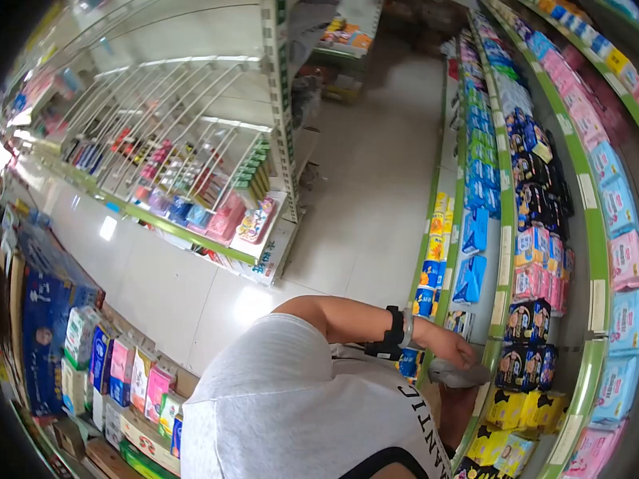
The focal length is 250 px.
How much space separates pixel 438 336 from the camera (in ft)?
1.24

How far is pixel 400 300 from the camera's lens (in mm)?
1338

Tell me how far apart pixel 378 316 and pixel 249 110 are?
0.65 metres

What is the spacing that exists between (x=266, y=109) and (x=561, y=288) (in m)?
1.04

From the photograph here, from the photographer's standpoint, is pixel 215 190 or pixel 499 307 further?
pixel 215 190

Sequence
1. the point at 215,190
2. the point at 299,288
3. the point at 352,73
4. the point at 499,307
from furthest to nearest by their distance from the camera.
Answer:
the point at 352,73, the point at 299,288, the point at 215,190, the point at 499,307

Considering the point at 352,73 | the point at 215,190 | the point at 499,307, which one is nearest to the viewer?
the point at 499,307

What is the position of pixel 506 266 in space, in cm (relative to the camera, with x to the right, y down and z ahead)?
(56.5, 8.2, 58.3)

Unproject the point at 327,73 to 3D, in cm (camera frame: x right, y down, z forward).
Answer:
(2.8, -128.7, 159.0)

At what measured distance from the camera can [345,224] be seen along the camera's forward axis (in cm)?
151.6

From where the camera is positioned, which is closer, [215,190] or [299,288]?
[215,190]

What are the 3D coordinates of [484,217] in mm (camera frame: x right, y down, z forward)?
(738, -100, 920)

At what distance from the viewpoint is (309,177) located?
1.42m

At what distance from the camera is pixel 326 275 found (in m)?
1.42

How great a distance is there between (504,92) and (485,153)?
14.56 inches

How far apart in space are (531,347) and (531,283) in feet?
0.58

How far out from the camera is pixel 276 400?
132mm

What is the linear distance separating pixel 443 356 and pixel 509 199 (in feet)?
2.04

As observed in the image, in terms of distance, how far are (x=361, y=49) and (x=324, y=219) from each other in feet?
4.15

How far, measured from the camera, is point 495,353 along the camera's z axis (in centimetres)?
50.8

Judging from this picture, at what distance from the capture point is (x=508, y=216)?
0.64m

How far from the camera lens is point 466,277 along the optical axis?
867mm
